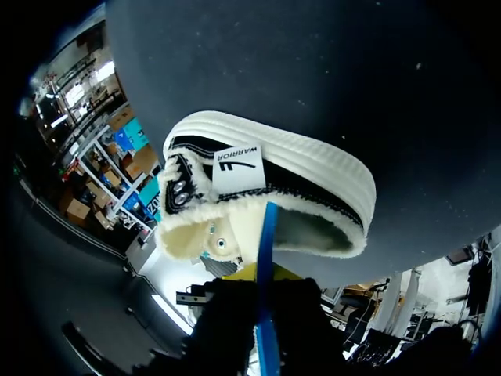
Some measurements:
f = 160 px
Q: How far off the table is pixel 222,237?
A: 0.084 m.
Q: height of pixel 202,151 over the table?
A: 0.046 m.
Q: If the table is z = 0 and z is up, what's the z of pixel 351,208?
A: 0.038 m.
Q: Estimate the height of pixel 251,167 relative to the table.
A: 0.047 m.
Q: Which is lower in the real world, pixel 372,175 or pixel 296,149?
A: Pixel 372,175.
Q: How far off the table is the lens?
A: 0.100 m.
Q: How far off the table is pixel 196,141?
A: 0.040 m.
